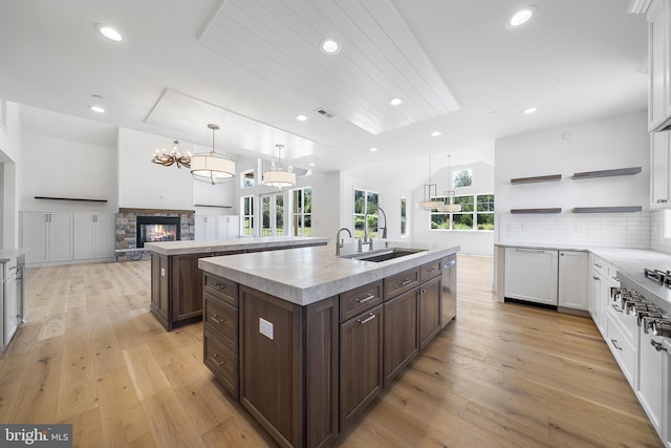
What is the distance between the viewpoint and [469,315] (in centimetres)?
327

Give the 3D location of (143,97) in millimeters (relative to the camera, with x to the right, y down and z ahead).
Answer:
(-2076, -1369, 2729)

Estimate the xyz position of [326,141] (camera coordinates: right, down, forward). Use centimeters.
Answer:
(-15, -143, 436)

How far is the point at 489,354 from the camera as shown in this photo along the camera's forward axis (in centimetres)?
232

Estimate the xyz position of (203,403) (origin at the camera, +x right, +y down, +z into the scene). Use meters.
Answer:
(-0.88, 1.19, 1.68)

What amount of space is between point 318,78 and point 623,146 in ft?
13.3

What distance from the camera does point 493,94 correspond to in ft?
8.86

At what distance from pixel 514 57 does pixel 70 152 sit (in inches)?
421

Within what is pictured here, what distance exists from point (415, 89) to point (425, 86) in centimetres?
9

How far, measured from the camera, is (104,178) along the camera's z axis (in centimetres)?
793

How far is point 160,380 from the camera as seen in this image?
1.92 metres

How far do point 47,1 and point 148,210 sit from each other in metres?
7.45

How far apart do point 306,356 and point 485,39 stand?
244 cm

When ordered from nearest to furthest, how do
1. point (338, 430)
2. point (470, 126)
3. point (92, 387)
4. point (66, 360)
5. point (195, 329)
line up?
1. point (338, 430)
2. point (92, 387)
3. point (66, 360)
4. point (195, 329)
5. point (470, 126)

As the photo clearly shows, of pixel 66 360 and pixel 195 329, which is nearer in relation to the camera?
pixel 66 360

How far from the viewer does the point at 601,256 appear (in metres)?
2.53

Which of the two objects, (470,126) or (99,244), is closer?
(470,126)

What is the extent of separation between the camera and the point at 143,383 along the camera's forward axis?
1884 mm

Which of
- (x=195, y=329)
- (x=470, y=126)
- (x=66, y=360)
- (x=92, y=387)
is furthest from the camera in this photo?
(x=470, y=126)

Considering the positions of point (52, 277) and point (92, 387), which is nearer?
point (92, 387)

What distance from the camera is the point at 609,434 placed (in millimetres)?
1451

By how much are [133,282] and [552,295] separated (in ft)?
22.8

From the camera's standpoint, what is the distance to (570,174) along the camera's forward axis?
3.64m
